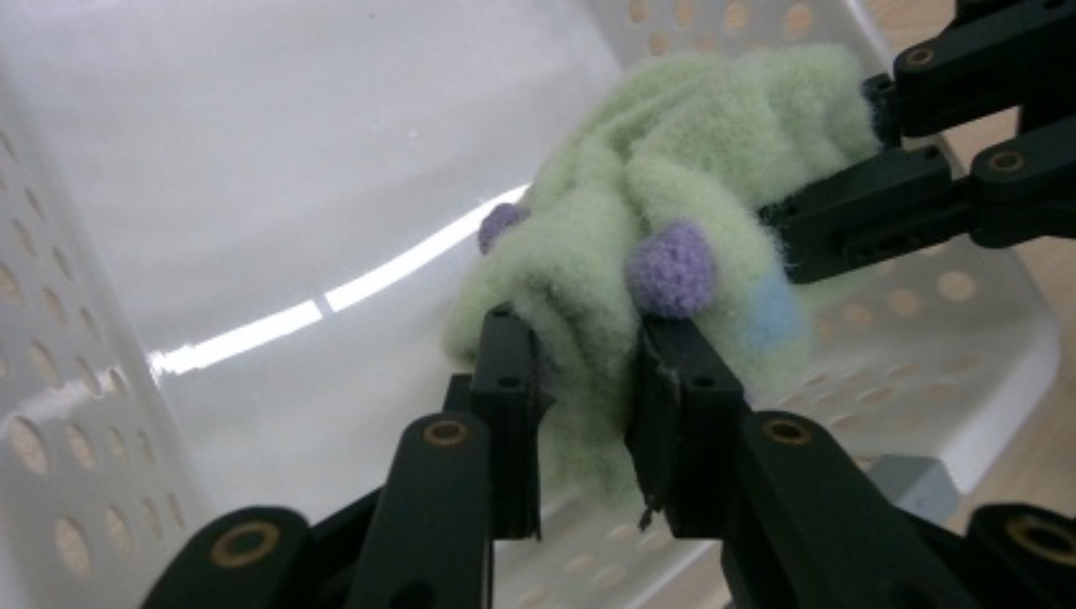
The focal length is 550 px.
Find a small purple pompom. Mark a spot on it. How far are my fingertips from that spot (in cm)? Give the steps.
Where the fingertips would meet: at (588, 336), depth ≈ 11.2 cm
Small purple pompom: at (671, 270), depth ≈ 8.7 cm
Ahead = object depth - fingertip depth = 8.7 - 11.2 = -2.5 cm
Right of the fingertips ≈ 1.1 cm
Down from the fingertips ≈ -1.2 cm
Distance = √(ahead² + right² + down²) = √((-2.5)² + 1.1² + (-1.2)²) = 3.0 cm
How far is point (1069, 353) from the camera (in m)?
0.28
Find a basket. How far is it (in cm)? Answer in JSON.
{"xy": [262, 150], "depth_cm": 16.4}
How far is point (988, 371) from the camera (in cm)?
13.6
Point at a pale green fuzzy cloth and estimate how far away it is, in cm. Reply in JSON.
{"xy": [714, 133], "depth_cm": 10.1}
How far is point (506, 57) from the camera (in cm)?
20.4
